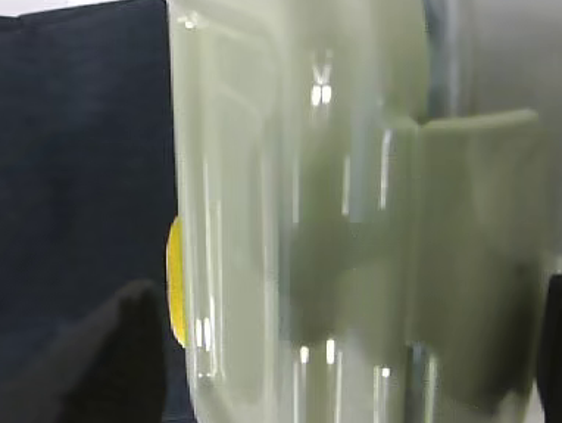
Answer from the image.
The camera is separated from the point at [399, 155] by 0.095 meters.
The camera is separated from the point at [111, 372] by 0.099 meters.
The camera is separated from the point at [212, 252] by 0.167 meters.
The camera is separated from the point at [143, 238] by 0.366 meters.
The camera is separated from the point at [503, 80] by 0.150 meters.
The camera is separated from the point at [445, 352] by 0.107 meters.
